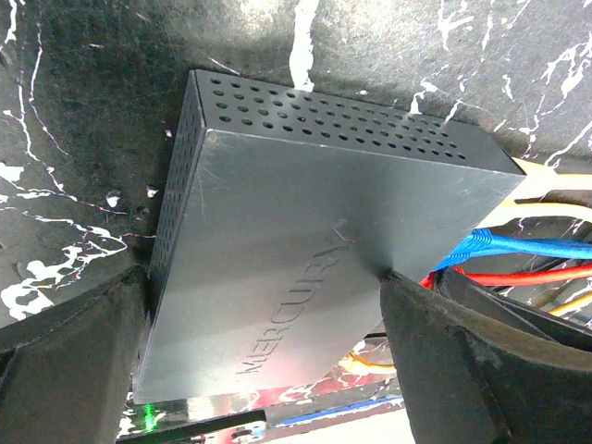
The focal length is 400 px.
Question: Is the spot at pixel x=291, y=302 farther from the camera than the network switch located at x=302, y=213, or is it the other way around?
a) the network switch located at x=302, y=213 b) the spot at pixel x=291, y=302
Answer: b)

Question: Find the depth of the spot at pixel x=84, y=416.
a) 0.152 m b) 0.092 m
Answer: b)

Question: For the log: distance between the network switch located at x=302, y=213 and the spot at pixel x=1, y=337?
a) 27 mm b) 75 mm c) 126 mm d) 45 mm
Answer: b)

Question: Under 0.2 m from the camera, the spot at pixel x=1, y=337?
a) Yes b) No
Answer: a)

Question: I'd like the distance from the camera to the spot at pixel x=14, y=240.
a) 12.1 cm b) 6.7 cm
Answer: a)

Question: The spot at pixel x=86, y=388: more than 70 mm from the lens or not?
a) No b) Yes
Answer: b)

